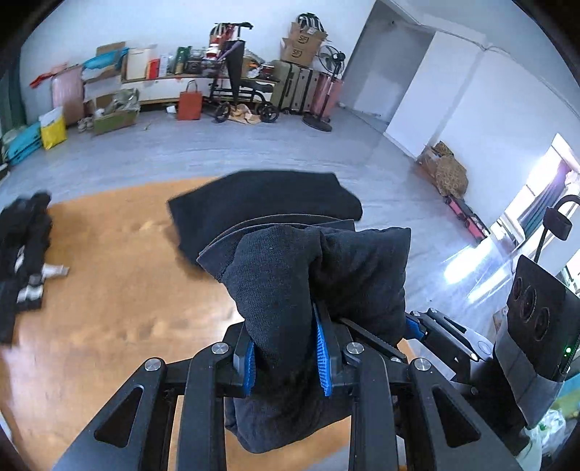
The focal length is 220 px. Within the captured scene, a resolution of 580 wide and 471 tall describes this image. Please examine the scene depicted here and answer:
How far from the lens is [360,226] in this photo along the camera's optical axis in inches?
54.15

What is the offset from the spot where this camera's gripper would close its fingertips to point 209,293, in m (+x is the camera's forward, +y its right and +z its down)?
(0.258, -0.144, 0.047)

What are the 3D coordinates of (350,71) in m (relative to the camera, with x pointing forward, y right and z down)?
(2.536, 0.953, -2.710)

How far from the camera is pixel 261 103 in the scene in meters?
1.90

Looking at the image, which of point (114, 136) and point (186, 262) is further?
point (114, 136)

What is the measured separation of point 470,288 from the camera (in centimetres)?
138.3

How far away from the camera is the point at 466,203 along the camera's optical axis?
2366 millimetres

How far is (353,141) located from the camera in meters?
2.41

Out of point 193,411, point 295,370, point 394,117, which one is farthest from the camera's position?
point 394,117

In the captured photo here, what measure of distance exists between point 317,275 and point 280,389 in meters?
0.07

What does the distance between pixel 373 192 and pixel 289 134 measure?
0.96 m

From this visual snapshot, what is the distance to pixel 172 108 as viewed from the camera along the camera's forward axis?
1615 mm

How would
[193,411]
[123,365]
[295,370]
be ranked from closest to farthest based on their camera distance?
[193,411] < [295,370] < [123,365]

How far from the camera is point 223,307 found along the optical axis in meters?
0.38

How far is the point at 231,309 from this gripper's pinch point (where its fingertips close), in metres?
0.28

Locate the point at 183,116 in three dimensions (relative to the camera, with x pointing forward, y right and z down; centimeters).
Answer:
(156.2, -91.9, -116.1)

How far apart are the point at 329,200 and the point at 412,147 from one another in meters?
3.11

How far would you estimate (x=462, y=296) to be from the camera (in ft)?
4.23

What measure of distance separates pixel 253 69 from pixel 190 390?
259.9 cm

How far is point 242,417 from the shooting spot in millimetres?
109

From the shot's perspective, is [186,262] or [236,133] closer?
[186,262]

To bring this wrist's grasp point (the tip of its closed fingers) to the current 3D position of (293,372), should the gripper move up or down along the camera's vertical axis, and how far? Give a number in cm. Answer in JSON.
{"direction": "down", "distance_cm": 2.7}

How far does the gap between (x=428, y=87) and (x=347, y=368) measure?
362.2 cm

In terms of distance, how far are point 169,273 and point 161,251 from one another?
0.183 feet

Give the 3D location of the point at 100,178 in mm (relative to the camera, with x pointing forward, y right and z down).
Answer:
(987, -1173, -446)

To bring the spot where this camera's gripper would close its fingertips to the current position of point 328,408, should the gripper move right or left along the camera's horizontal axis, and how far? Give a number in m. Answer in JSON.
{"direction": "right", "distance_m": 0.026}

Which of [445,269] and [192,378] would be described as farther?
[445,269]
